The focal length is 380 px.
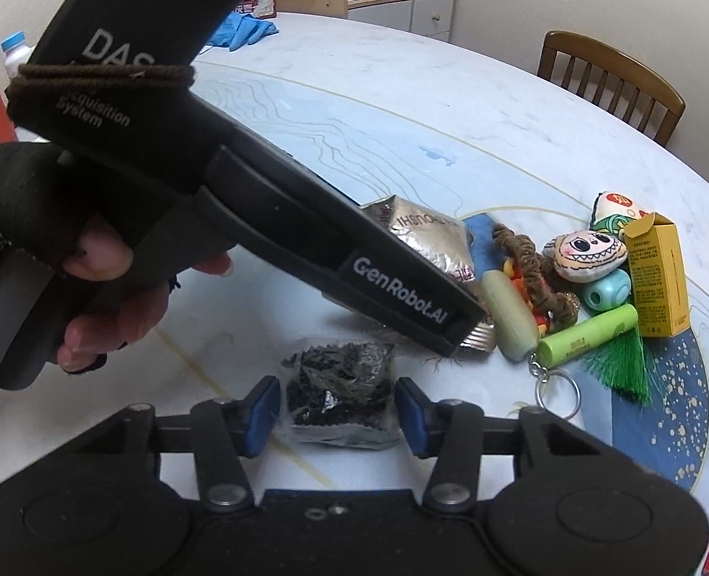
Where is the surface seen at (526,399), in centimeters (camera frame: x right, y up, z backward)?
(9.2, -5.8, -18.0)

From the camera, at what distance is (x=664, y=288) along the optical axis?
0.586ft

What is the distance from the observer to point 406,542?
0.05 metres

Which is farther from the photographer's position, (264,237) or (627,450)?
(627,450)

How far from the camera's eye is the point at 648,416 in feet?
0.56

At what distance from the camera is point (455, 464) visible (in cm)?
6.7

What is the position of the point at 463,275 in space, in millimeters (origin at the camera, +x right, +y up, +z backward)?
(52, 6, -176)

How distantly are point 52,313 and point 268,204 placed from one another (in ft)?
0.27

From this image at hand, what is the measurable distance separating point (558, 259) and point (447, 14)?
3.829 feet

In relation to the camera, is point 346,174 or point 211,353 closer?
point 211,353

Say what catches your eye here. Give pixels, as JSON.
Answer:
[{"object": "clear dark-filled pouch", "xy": [340, 398]}]

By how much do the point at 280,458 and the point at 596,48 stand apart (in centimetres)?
119.8

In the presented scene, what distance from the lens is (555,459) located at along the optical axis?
6.1cm

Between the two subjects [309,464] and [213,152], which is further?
[309,464]

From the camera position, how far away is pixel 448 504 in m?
0.05

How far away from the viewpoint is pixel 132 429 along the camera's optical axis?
7.0 cm

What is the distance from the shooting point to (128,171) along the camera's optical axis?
0.07 metres

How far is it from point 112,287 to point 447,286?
0.10 meters
